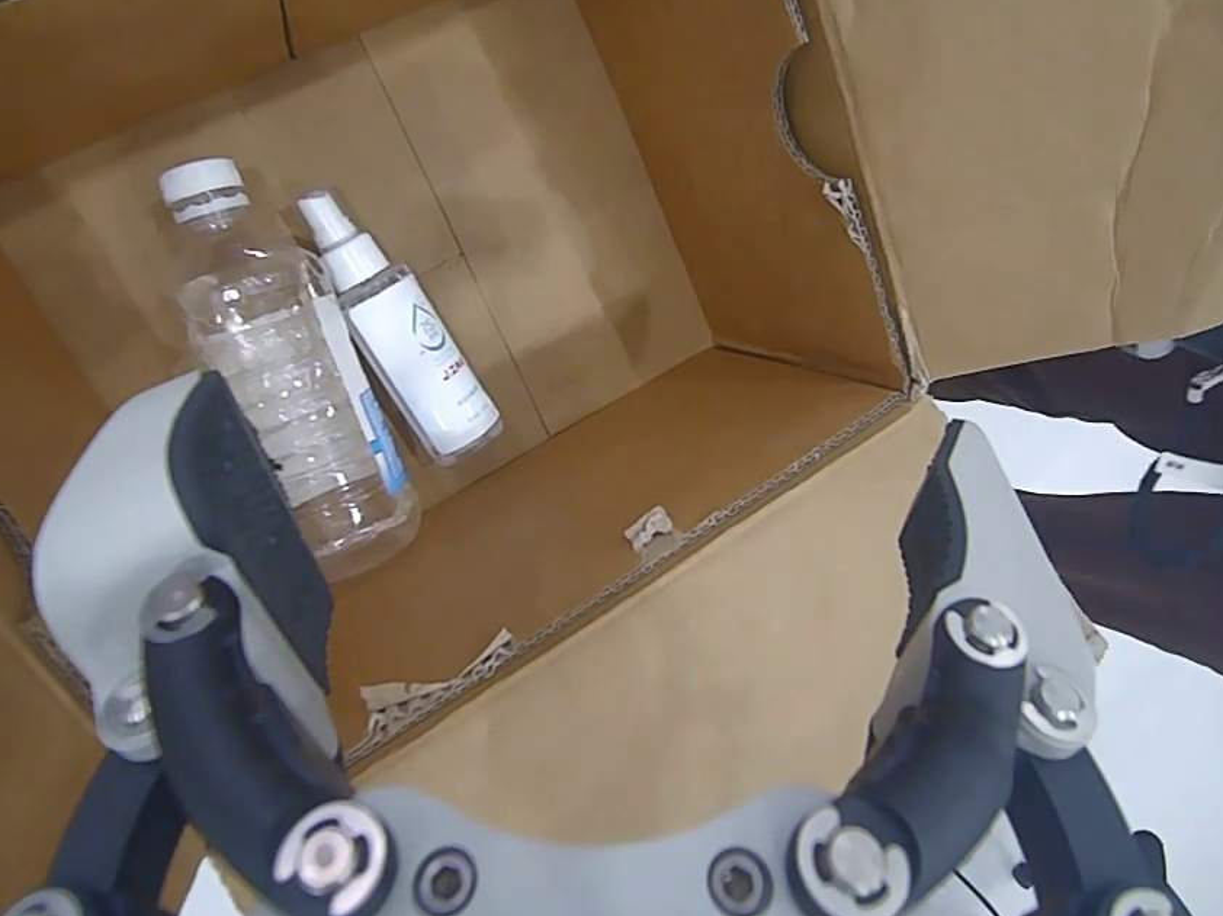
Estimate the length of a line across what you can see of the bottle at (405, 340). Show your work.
Physical size ≈ 13.9 cm
Opposite edges: (313, 193), (474, 451)
Apparent size = √((474 − 313)² + (451 − 193)²) = 304 px
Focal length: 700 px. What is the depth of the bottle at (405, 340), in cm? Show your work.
Distance = focal length × physical size / apparent size = 700 × 13.9 / 304 = 32.0 cm
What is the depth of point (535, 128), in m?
0.360
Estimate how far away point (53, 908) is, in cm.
6.4
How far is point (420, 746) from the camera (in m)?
0.216
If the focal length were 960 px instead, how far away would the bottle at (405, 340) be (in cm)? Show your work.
Distance = focal length × physical size / apparent size = 960 × 13.9 / 304 = 43.9 cm
